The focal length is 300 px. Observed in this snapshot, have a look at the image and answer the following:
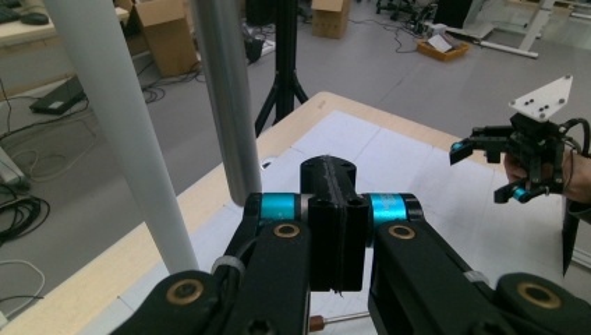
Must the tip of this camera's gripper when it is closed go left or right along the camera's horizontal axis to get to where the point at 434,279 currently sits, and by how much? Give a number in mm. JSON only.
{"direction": "right", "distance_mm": 17}

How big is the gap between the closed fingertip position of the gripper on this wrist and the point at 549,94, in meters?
0.429

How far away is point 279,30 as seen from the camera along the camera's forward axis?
142.9cm

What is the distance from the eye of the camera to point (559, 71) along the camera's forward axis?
8.636ft

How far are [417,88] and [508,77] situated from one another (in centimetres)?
88.6

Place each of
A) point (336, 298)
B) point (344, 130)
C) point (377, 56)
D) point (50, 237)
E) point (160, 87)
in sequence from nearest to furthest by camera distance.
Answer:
point (336, 298) < point (344, 130) < point (50, 237) < point (160, 87) < point (377, 56)

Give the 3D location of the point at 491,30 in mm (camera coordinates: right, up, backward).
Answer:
(2118, 1479, -3253)

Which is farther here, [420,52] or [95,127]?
[420,52]

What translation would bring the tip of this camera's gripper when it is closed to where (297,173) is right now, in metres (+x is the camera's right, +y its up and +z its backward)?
(-0.006, -0.007, -0.477)

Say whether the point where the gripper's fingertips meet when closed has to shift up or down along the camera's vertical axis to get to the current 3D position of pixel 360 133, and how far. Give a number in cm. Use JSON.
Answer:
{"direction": "up", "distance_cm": 8.4}

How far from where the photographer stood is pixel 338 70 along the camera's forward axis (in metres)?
2.485

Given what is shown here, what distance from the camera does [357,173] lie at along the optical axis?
0.599 meters

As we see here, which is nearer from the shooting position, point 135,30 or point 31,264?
point 31,264

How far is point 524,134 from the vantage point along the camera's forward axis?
40.2 centimetres

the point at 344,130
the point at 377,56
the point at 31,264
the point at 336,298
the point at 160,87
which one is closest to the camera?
the point at 336,298

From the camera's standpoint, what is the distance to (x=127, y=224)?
1.266 metres

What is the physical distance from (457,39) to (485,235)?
3.285 m

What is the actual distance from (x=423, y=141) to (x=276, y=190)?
14.64 inches

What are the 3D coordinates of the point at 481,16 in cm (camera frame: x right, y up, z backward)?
(222.5, 180.2, -359.5)

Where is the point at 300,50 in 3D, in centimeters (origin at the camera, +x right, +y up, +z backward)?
(4.1, 105.8, -276.9)

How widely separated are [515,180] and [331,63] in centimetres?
232.5

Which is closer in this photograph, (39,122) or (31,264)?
(31,264)

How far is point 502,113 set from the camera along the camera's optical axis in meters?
2.075

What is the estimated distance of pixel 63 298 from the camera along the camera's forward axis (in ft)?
1.338

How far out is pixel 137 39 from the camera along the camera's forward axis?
2446 millimetres

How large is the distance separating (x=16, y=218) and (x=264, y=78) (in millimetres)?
1649

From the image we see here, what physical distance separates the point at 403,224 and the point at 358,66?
8.775 ft
